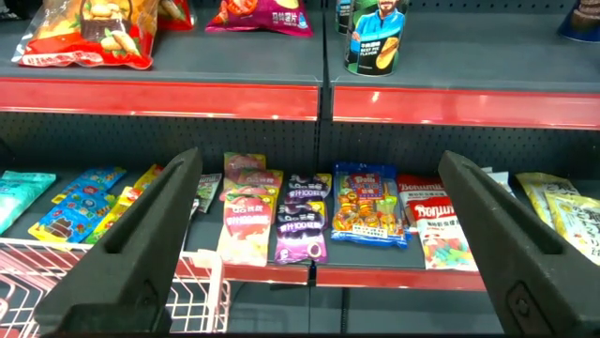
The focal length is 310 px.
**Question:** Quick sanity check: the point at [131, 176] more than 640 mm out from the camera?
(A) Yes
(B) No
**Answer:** A

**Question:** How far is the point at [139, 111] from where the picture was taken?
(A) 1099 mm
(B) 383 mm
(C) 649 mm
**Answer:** B

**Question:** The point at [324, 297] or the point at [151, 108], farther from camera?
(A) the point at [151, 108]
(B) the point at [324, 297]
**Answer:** B

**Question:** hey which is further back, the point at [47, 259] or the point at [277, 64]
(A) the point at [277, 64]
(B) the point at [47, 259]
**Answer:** B

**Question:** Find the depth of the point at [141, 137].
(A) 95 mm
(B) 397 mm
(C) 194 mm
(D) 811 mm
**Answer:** D

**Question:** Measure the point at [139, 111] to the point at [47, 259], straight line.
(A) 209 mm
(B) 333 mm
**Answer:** B

